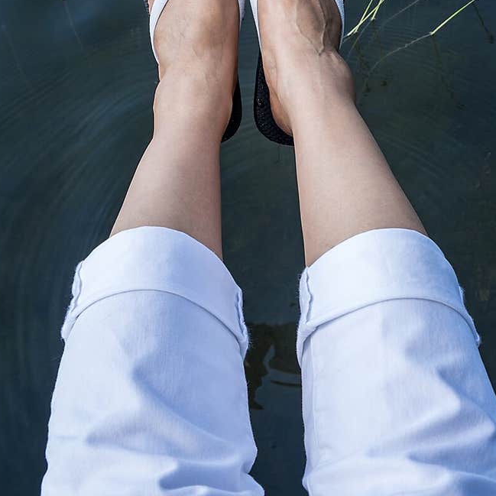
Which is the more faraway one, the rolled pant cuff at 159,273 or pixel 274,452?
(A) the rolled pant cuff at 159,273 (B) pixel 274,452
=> B
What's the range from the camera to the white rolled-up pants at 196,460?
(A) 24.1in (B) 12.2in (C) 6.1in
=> A
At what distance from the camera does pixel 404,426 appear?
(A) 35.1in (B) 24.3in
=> B
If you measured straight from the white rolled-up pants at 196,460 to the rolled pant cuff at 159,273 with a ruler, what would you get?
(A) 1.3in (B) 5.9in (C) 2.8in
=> B
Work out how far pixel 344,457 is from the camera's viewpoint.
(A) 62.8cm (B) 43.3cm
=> A
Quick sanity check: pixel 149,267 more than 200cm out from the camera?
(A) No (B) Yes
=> A
